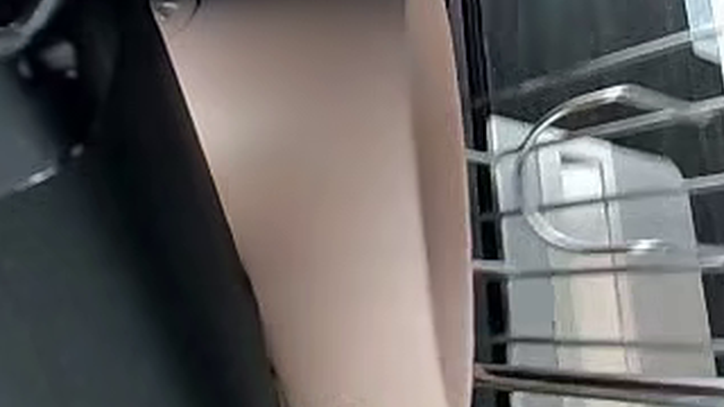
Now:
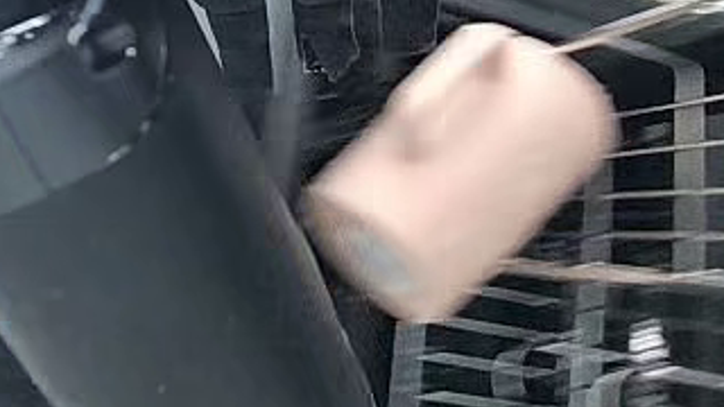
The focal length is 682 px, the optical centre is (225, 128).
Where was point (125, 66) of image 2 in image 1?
moved
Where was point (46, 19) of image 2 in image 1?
moved
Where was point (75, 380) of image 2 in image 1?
on the gripper
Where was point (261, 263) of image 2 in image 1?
on the gripper
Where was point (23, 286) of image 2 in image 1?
on the gripper
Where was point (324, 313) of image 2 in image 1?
on the gripper
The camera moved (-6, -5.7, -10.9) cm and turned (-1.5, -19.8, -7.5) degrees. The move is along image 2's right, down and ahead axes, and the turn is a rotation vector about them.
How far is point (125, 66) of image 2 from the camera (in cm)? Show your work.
Match in image 1: it moved, so can't triangulate
Depth by eye: about 5.7 cm
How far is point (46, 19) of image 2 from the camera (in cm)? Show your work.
Match in image 1: it moved, so can't triangulate
Depth by eye: about 5.6 cm
